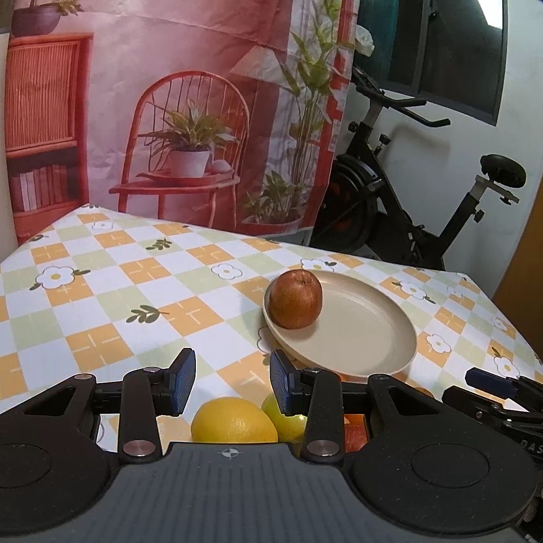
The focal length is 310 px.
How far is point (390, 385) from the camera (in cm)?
8.6
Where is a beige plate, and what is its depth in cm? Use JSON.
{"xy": [361, 334], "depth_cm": 35.3}
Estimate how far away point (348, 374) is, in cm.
26.9
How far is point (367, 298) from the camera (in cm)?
40.6
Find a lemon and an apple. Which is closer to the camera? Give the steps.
Lemon: pixel (222, 419), depth ≈ 18.7 cm
Apple: pixel (296, 293), depth ≈ 32.3 cm
Comparison: 18.7 < 32.3
Answer: lemon
